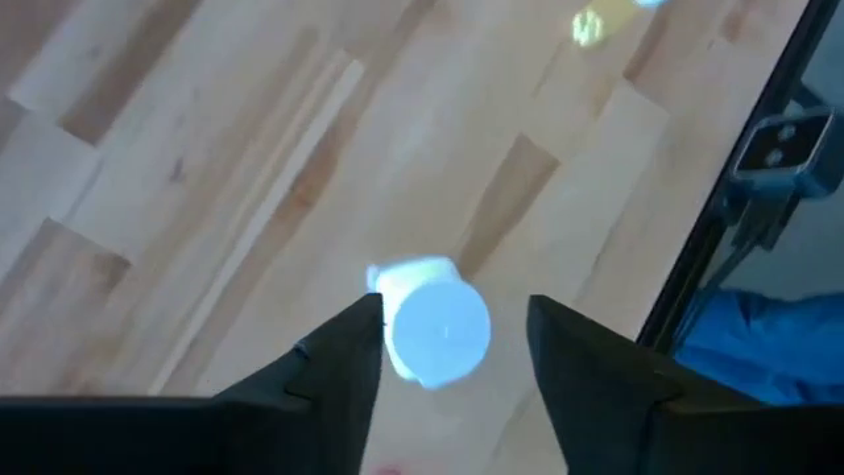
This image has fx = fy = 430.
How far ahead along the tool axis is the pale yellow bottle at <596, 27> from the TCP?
0.199 m or so.
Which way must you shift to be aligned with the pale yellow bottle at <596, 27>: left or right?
Right, that's it.
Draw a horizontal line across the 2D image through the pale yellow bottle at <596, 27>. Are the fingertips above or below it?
In the 2D image, the fingertips are below the pale yellow bottle at <596, 27>.
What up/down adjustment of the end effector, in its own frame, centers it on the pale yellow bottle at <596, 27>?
Go 0.091 m up.
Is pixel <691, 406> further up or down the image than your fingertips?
In the image, pixel <691, 406> appears further down.
